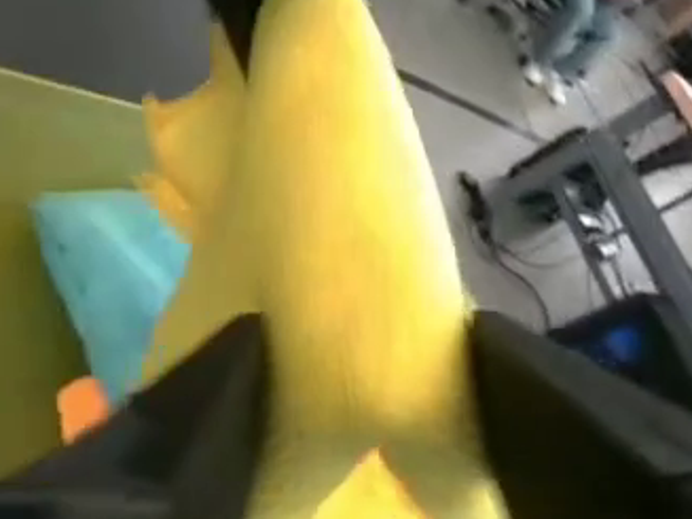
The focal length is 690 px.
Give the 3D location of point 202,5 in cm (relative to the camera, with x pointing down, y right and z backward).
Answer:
(-16.0, -9.1, -41.8)

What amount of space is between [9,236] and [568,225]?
9.034 feet

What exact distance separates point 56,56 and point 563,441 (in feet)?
0.994

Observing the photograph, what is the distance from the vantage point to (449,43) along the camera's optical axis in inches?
129.72

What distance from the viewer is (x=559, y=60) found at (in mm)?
3921

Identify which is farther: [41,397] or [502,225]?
[502,225]

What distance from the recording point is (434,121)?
2.763 m

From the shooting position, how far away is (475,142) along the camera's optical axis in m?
2.962

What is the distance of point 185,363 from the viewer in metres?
0.084

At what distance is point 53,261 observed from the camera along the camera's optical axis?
9.30 inches

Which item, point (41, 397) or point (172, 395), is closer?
point (172, 395)

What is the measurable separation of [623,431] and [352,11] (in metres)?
0.082

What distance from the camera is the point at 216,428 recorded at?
0.074 metres

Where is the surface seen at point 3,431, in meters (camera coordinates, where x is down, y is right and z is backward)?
(0.055, -0.111, -0.217)

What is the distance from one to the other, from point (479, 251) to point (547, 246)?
597 mm

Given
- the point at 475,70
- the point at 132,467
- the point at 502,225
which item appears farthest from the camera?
the point at 475,70

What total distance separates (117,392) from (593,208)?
2796mm

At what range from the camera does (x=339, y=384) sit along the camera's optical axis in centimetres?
9.8

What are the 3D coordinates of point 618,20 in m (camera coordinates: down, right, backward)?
(-1.332, 1.509, -3.846)

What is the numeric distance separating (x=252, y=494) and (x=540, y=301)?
273.9cm

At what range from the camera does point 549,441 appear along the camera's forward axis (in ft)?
0.268

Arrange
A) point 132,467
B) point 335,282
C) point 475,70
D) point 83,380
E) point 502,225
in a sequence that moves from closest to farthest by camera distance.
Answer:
point 132,467 < point 335,282 < point 83,380 < point 502,225 < point 475,70

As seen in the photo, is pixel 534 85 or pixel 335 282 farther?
pixel 534 85
